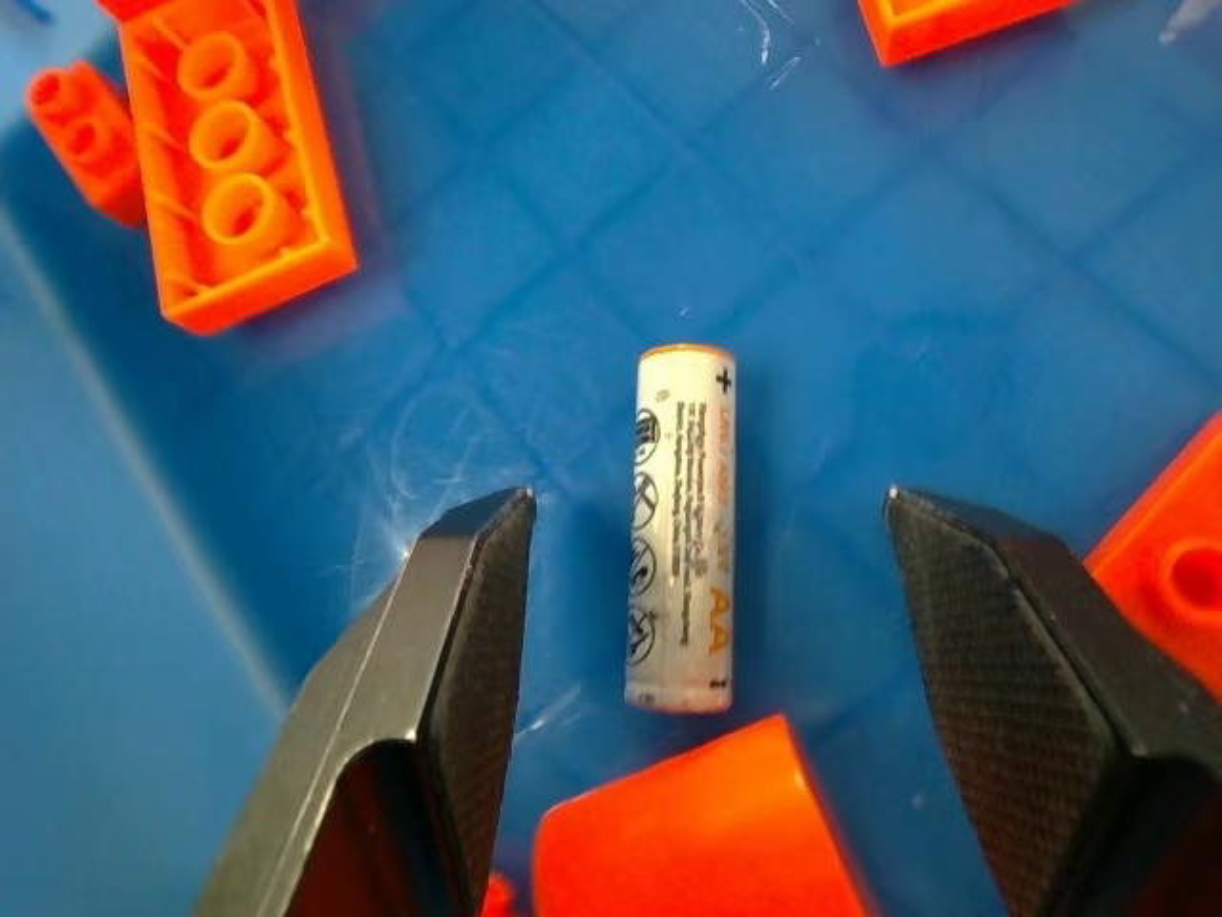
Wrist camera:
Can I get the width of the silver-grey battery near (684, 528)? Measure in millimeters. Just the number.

14

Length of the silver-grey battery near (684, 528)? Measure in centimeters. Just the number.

5.1

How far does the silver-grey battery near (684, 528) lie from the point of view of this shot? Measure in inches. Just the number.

4.1

